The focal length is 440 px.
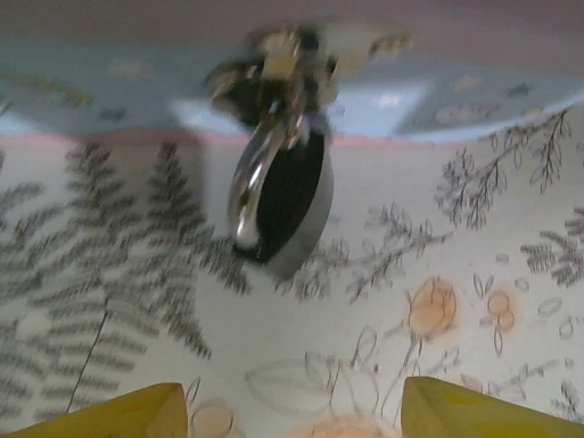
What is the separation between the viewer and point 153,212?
4.31 inches

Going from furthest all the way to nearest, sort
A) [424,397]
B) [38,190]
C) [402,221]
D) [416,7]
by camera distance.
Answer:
[402,221] → [38,190] → [424,397] → [416,7]

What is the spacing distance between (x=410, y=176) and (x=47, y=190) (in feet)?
0.33

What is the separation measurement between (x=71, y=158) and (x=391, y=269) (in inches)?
3.57

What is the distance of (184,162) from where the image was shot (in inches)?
4.45

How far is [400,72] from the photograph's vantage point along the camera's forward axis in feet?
0.24

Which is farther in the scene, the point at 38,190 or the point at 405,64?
the point at 38,190

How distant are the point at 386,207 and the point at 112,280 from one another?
78 mm

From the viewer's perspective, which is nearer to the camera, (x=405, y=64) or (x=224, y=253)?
(x=405, y=64)

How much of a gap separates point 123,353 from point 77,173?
0.145 feet

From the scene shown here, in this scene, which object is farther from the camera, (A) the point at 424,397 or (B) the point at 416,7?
(A) the point at 424,397

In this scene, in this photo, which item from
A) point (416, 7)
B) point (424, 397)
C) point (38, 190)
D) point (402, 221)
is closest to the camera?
point (416, 7)

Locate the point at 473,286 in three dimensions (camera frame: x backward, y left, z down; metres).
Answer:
(-0.142, -0.058, 0.022)

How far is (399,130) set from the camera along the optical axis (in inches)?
4.70

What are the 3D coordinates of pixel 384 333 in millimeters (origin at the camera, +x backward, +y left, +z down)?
(-129, -27, 34)

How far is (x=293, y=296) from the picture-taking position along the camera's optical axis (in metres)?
0.12

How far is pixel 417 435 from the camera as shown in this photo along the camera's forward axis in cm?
7.9

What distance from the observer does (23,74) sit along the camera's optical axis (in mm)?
65

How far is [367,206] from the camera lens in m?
0.13

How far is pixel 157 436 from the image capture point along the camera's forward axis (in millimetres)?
72

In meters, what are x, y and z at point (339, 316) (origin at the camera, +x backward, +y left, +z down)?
(-0.125, -0.014, 0.028)

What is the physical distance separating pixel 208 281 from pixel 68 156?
4.5cm

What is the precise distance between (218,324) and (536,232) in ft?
0.37
